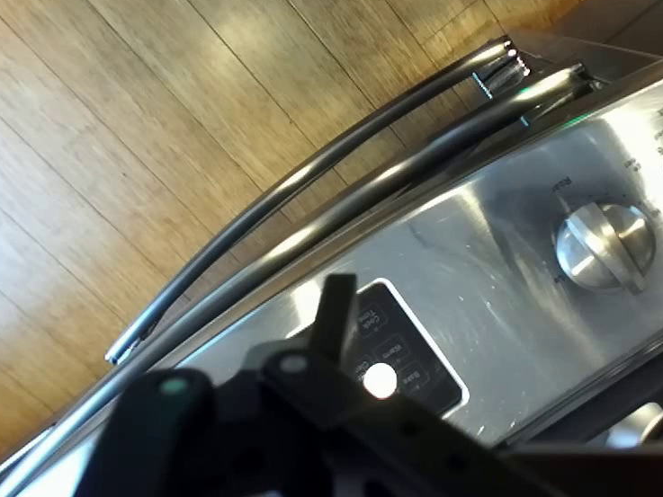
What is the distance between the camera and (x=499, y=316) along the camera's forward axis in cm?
36.2

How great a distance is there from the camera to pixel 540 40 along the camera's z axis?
728 millimetres

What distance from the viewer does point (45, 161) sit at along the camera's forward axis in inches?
52.27

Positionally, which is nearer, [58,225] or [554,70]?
[554,70]

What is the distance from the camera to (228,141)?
4.190 ft

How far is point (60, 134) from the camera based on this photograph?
51.36 inches

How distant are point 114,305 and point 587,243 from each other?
124.6 cm

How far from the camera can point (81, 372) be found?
1.496 metres

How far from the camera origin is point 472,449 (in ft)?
0.287

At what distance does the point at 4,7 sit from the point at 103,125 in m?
0.249

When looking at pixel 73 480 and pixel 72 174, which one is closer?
pixel 73 480

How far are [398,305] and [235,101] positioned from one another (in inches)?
37.30

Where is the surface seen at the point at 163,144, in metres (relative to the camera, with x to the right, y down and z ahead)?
(-0.314, -0.198, 1.291)

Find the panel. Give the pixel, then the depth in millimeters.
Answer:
[415,361], 381 millimeters

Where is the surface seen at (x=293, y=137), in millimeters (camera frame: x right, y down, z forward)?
(-69, -210, 1263)

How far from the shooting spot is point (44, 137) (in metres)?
1.309

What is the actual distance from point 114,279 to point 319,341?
134.9cm

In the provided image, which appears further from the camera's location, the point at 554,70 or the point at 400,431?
the point at 554,70
